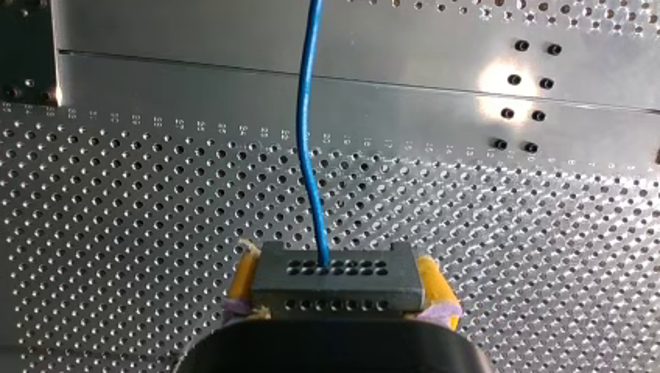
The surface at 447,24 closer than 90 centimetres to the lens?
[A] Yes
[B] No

[A] Yes

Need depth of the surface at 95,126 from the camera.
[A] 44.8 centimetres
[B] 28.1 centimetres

[A] 44.8 centimetres

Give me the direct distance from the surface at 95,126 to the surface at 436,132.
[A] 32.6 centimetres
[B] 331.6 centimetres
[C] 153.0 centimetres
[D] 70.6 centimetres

[A] 32.6 centimetres

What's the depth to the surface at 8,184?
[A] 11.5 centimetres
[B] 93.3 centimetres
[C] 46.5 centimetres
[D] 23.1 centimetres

[C] 46.5 centimetres

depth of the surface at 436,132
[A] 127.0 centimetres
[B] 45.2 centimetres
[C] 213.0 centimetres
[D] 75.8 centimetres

[B] 45.2 centimetres

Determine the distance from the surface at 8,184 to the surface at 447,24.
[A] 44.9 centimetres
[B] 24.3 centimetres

[A] 44.9 centimetres

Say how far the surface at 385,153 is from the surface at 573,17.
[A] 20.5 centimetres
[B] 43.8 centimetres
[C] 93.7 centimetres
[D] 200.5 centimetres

[A] 20.5 centimetres

